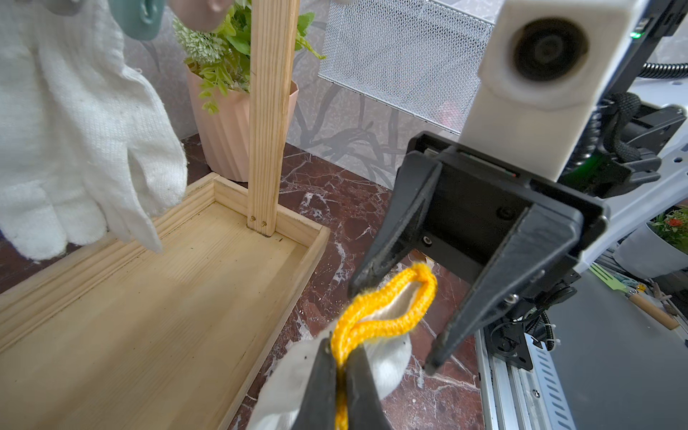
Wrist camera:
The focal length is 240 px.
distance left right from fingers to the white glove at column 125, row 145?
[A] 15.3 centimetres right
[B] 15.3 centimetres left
B

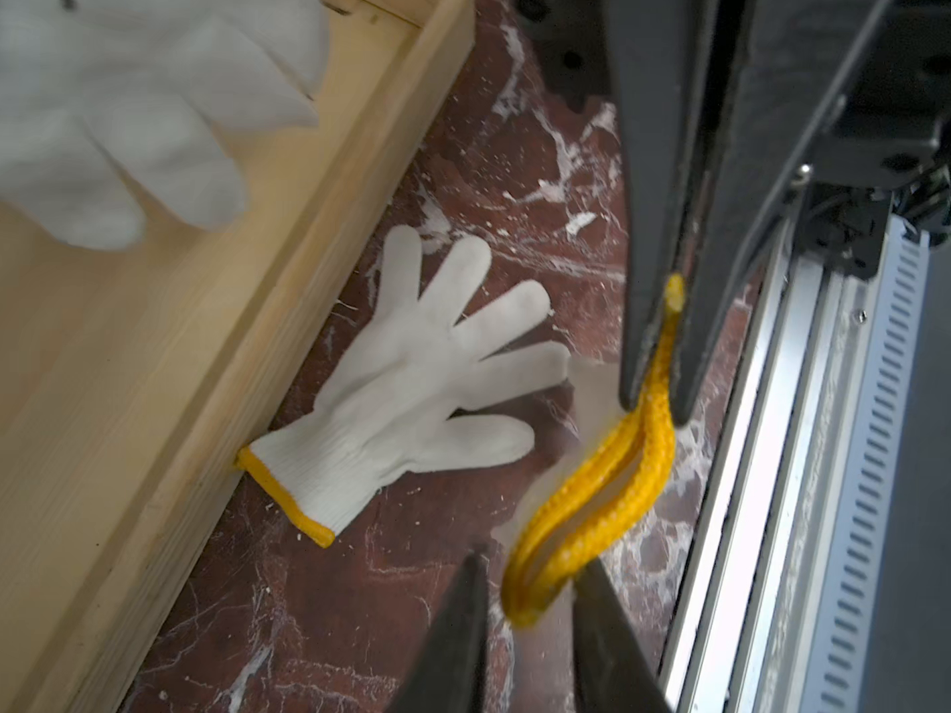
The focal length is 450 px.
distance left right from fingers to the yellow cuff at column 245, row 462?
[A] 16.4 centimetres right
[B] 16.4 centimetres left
B

